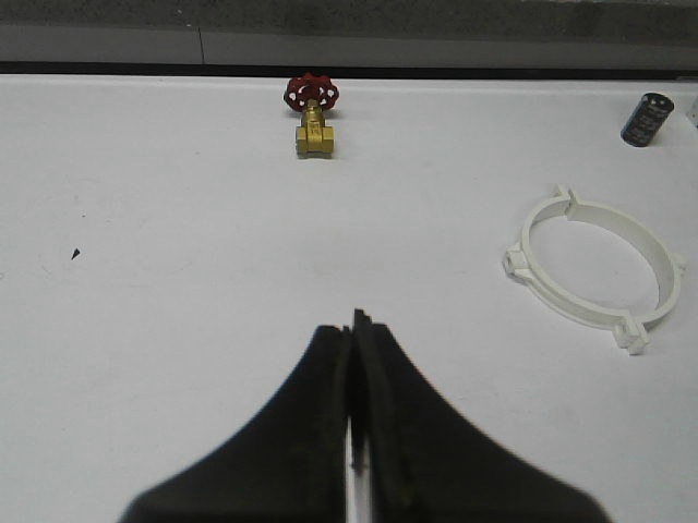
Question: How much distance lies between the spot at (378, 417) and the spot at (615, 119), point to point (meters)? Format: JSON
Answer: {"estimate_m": 0.583}

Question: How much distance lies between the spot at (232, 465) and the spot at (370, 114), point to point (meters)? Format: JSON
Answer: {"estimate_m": 0.504}

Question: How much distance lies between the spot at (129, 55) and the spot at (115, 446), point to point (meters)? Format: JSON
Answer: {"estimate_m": 0.390}

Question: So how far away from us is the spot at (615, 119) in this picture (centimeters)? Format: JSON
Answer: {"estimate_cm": 57.2}

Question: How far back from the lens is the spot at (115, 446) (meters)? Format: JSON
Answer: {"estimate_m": 0.326}

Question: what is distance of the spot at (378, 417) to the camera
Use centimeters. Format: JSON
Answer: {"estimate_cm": 8.2}

